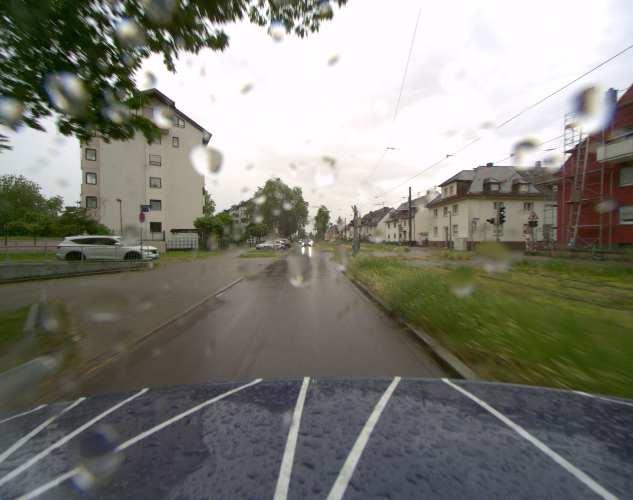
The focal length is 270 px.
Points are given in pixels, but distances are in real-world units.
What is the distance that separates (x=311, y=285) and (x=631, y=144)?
920 inches

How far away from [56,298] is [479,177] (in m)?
42.8

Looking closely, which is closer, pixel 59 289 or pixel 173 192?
pixel 59 289

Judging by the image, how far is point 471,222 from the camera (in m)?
33.8

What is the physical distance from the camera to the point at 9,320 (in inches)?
202

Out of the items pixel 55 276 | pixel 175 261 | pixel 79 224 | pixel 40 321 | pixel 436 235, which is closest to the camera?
pixel 40 321

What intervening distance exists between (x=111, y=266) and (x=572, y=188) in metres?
33.5

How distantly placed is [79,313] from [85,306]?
695 millimetres

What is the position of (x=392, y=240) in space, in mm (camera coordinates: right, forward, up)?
(20001, 72956, 2588)

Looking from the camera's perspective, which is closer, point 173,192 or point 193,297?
point 193,297

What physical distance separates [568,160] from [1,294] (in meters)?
36.0

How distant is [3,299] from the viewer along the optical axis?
789 centimetres

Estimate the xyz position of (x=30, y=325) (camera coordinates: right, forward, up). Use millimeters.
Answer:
(-4858, 4406, -1270)

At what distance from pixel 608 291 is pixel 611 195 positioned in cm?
1689

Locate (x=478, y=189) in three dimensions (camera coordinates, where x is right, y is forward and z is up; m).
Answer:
(20.17, 34.45, 7.59)

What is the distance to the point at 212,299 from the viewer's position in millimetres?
7641

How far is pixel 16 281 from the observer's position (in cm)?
1212

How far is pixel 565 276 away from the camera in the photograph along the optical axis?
11.7 metres

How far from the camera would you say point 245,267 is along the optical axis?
50.6 ft

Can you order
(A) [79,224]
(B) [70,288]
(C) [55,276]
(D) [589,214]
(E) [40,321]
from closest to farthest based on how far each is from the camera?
(E) [40,321], (B) [70,288], (C) [55,276], (D) [589,214], (A) [79,224]

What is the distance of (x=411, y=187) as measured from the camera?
169 ft

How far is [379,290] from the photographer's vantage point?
7405 mm

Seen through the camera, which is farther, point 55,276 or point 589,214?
point 589,214
